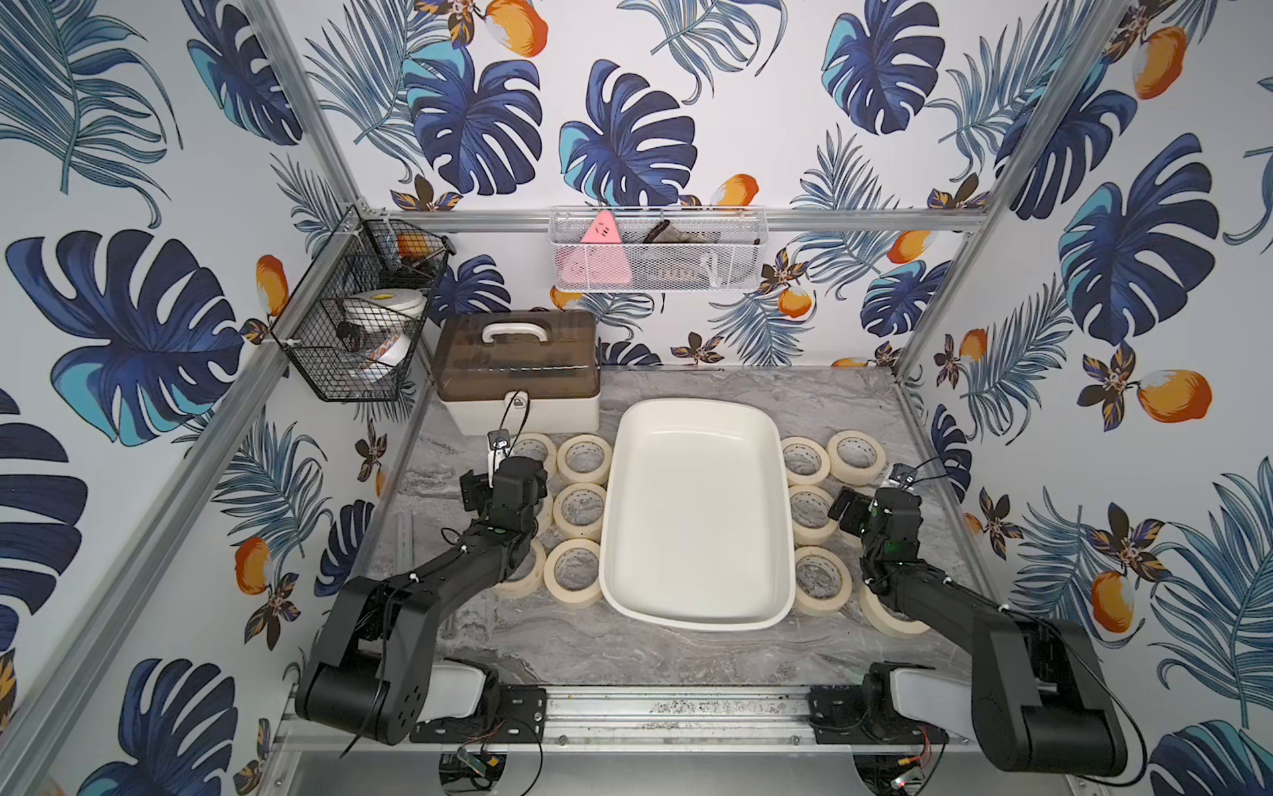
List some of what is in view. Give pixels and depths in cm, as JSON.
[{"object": "white round item in basket", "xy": [380, 310], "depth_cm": 80.4}, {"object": "pink triangle ruler", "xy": [600, 261], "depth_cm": 88.6}]
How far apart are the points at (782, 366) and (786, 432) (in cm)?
23.4
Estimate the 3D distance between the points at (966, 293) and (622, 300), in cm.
74.0
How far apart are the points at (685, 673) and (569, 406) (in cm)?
54.4
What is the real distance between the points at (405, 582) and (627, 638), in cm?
45.6
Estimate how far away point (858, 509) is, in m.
0.834
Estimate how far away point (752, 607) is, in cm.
85.9
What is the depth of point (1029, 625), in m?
0.475
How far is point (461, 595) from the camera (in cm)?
55.6
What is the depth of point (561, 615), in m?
0.860
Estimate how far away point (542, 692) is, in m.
0.784
